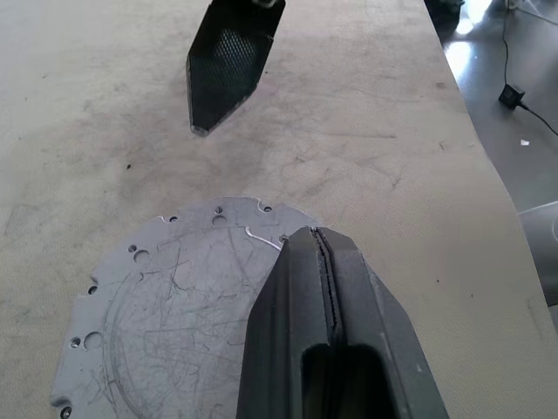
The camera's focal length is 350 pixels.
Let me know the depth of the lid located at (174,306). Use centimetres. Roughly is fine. 10
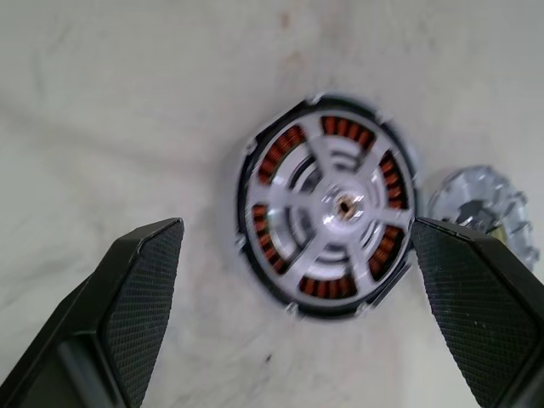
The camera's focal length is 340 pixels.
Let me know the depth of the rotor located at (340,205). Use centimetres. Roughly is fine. 14
